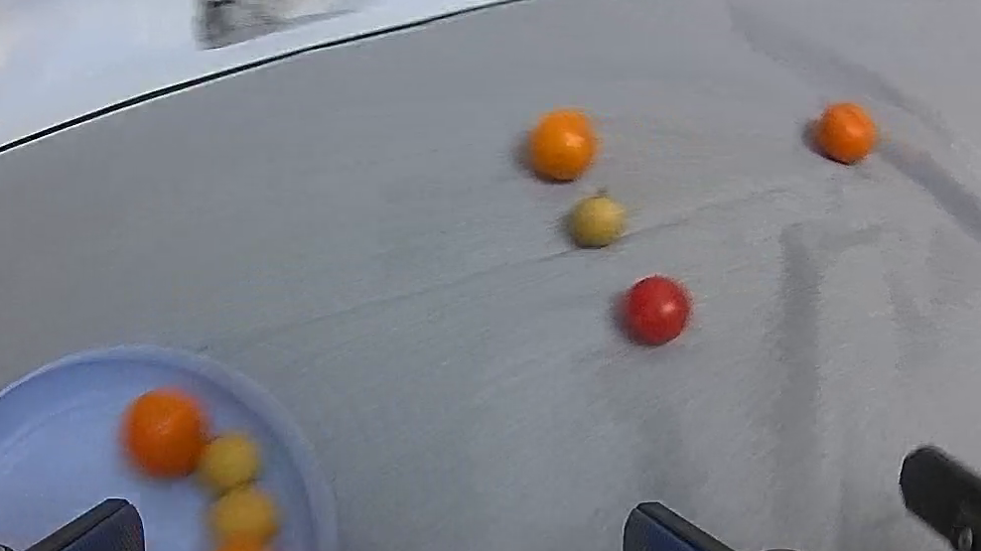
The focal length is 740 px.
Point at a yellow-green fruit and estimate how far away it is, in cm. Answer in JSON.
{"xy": [230, 462], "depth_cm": 28.6}
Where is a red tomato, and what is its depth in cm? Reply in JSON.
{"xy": [655, 305], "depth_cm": 31.1}
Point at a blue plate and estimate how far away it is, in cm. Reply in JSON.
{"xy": [38, 453], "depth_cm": 30.5}
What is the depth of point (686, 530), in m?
0.120
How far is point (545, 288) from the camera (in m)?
0.343
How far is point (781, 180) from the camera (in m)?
0.363
